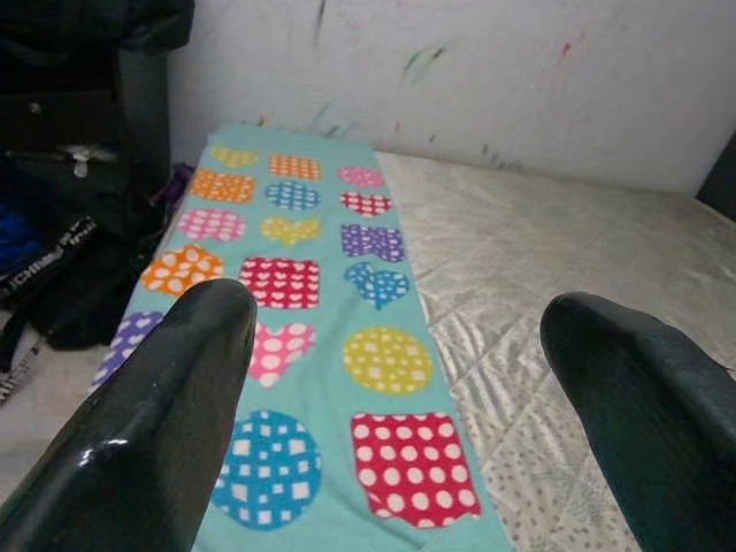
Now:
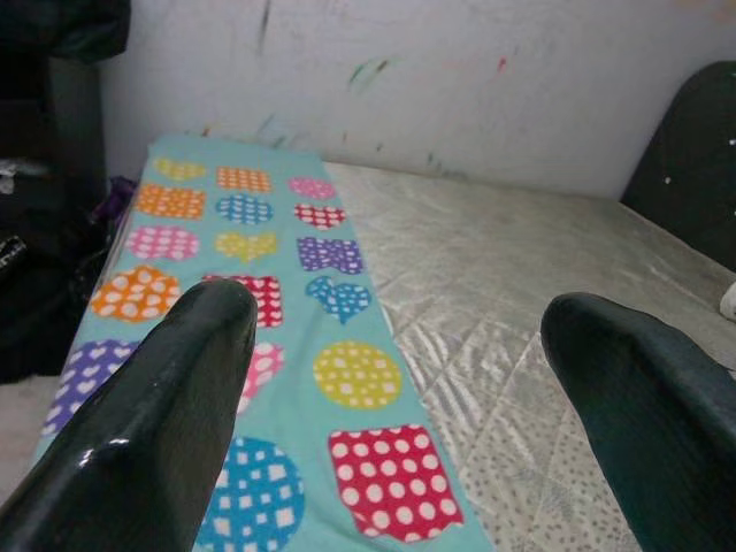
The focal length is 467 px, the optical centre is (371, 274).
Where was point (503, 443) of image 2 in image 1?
[533, 440]
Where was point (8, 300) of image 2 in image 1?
[79, 275]
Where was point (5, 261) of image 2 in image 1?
[78, 239]
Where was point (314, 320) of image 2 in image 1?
[349, 304]
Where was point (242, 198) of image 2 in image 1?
[291, 185]
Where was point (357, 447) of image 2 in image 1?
[379, 431]
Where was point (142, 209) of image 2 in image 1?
[196, 193]
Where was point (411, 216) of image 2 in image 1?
[460, 207]
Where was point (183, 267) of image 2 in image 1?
[228, 248]
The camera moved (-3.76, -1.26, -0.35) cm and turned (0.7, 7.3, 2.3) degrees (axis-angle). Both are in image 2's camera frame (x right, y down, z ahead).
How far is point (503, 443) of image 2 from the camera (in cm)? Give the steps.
Match in image 1: (533, 440)
Lens distortion: small
Without the rotation = (533, 440) rotated by (-0.7, -7.3, -2.3) degrees = (476, 435)
Disparity in x = 476 - 503 = -27 px
Pixels from centre = 476 - 371 = 105 px
Depth = (focal length * move right - pixels from centre * move ahead) / disparity = (467 * (-3.76) - 105 * (-0.35)) / (-27) = (-1755.92 - (-36.75)) / (-27) = -1719.17 / (-27) = 63.7 cm
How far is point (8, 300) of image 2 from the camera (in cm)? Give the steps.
Match in image 1: (79, 275)
Lens distortion: small
Without the rotation = (79, 275) rotated by (-0.7, -7.3, -2.3) degrees = (-11, 295)
Disparity in x = -11 - 8 = -19 px
Pixels from centre = -11 - 371 = -382 px
Depth = (focal length * move right - pixels from centre * move ahead) / disparity = (467 * (-3.76) - (-382) * (-0.35)) / (-19) = (-1755.92 - 133.7) / (-19) = -1889.62 / (-19) = 99.5 cm
